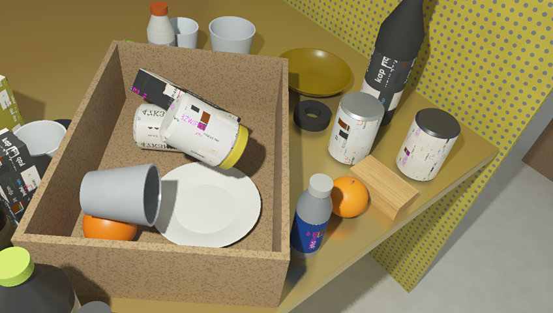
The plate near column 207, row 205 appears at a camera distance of 66.8 centimeters.
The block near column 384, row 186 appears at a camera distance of 70.0 centimeters.
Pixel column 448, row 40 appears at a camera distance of 86.9 centimeters.
